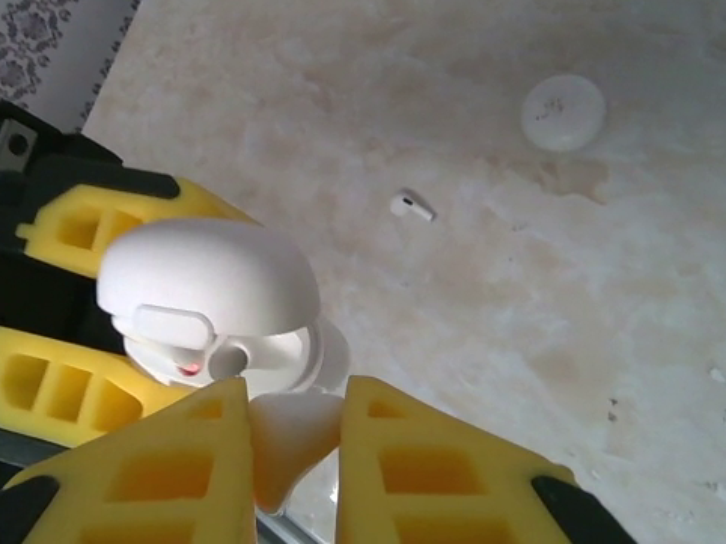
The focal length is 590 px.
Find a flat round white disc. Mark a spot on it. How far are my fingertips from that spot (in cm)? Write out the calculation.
Where the fingertips would meet: pixel (298, 412), depth ~ 9.3 cm
Flat round white disc: pixel (562, 112), depth ~ 36.0 cm
Forward = object depth - fingertip depth = 36.0 - 9.3 = 26.7 cm
Right of the fingertips ~ 16.3 cm
Down from the fingertips ~ -8.2 cm
Total distance = sqrt(forward**2 + right**2 + down**2) = sqrt(26.7**2 + 16.3**2 + (-8.2)**2) = 32.3 cm
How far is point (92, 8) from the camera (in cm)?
71.9
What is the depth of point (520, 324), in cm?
35.8
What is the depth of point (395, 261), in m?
0.415
